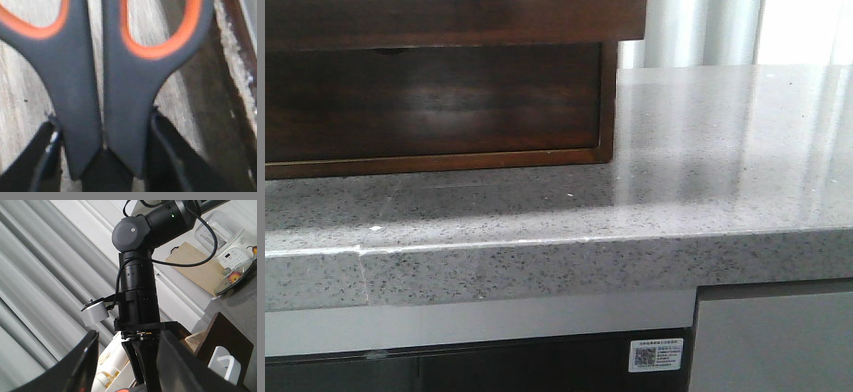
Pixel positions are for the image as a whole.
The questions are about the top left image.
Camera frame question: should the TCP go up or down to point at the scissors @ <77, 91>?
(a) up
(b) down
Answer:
a
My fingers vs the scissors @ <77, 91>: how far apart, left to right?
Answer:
0.7 cm to the left
